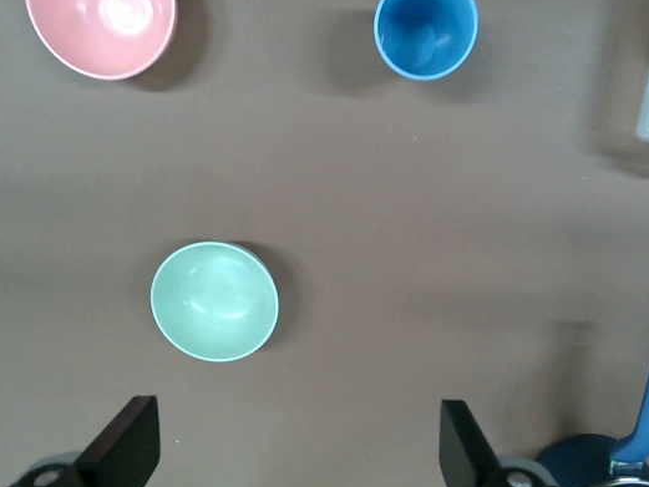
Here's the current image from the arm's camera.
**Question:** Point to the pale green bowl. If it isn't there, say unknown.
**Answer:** (x=214, y=302)

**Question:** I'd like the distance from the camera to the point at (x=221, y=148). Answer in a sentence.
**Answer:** The camera is separated from the point at (x=221, y=148) by 51.9 centimetres.

